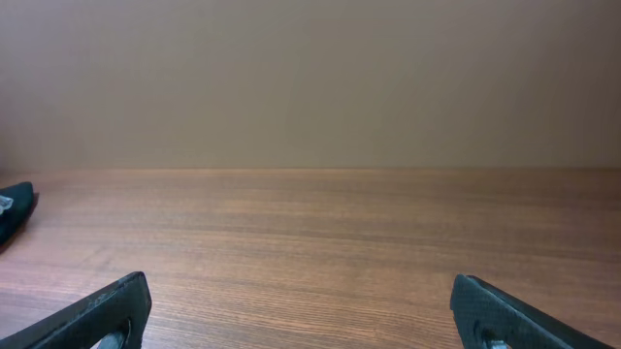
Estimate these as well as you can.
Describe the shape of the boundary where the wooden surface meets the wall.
a straight horizontal line

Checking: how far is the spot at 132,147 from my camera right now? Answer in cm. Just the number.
72.4

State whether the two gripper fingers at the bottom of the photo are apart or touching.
apart

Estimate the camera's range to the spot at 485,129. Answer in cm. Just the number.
53.8

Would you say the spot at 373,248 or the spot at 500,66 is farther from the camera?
spot at 500,66

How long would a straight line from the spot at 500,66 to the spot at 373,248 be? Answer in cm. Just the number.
35.5

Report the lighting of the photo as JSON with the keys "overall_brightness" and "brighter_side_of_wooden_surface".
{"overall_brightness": "moderate", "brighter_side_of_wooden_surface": "left"}

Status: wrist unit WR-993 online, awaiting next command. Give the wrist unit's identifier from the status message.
WR-993

